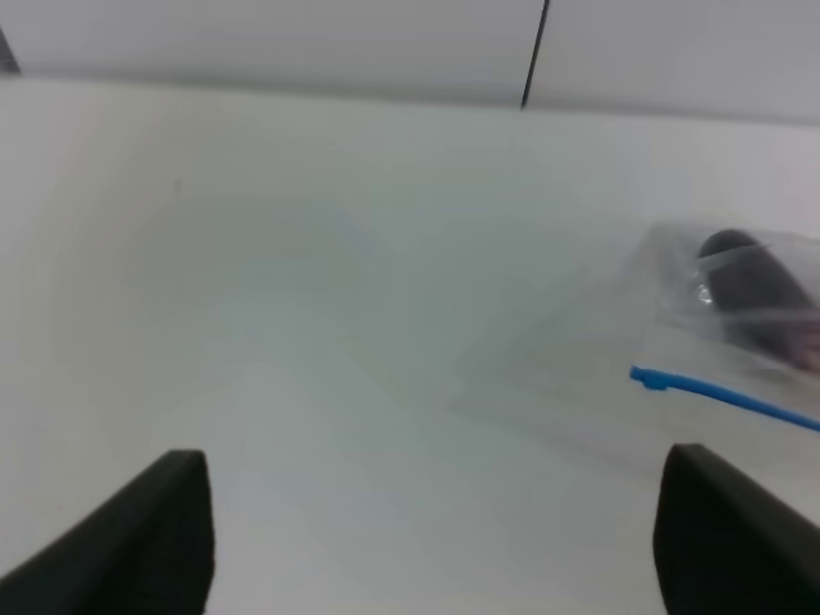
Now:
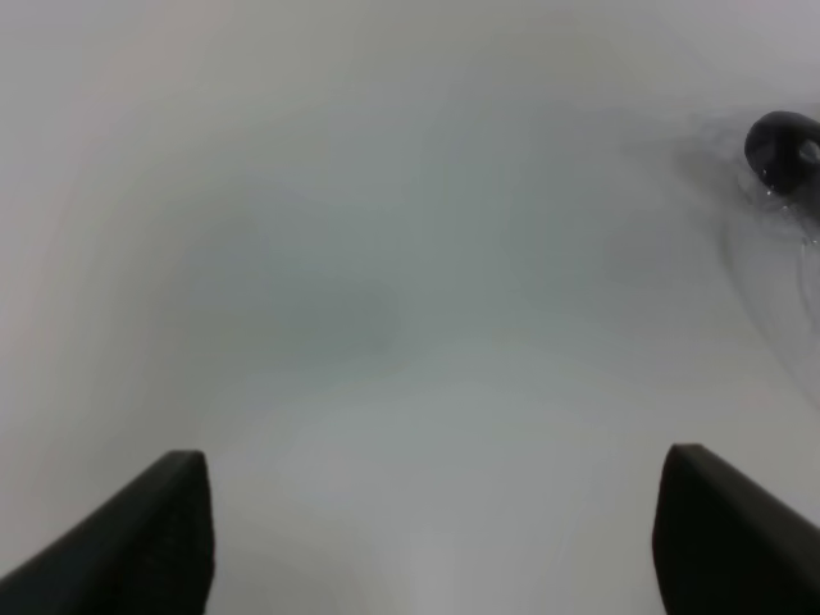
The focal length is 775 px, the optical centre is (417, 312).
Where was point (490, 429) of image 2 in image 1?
out of view
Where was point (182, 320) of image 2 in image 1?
out of view
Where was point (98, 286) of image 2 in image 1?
out of view
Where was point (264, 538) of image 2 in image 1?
out of view
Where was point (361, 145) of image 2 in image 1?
[340, 423]
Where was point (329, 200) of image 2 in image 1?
[309, 506]
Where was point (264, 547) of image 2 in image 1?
out of view
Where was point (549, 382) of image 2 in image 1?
out of view
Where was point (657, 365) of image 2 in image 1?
out of view
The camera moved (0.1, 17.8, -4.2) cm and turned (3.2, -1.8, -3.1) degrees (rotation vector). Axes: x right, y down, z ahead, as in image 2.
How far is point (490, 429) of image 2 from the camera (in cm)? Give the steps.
Same point in image 1: out of view, so can't triangulate
Estimated depth ≈ 35.6 cm
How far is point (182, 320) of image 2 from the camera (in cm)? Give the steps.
Same point in image 1: out of view, so can't triangulate
Estimated depth ≈ 38.2 cm
